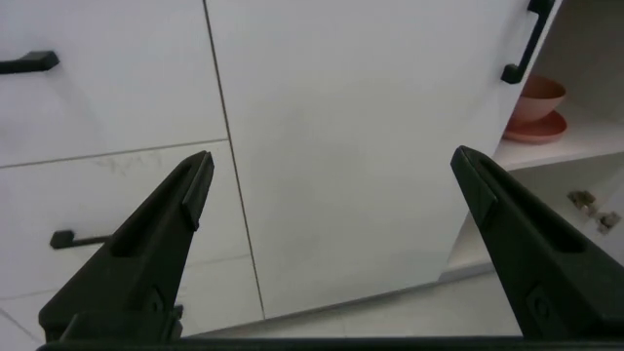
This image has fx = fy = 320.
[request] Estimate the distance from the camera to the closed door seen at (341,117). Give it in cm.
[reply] In this image, the depth of the closed door seen at (341,117) is roughly 37.0 centimeters.
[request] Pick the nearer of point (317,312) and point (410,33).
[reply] For point (317,312) versus point (410,33), closer to the camera is point (410,33).
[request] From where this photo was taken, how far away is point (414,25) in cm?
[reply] The distance between the lens and point (414,25) is 32.0 centimeters.
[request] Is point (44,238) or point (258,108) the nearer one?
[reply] When point (44,238) and point (258,108) are compared by distance to the camera, the closer is point (258,108).
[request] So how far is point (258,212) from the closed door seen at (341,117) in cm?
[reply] A string stretched from point (258,212) to the closed door seen at (341,117) would measure 17.1 centimeters.
